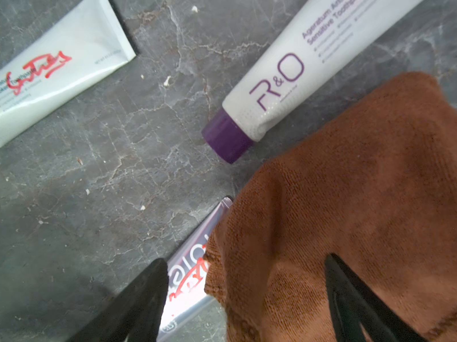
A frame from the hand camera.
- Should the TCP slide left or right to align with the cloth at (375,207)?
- right
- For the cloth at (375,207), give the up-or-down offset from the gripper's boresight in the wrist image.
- up by 18 mm
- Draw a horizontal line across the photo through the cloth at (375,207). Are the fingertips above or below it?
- below
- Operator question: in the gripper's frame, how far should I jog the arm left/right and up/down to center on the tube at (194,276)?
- left by 42 mm and down by 58 mm
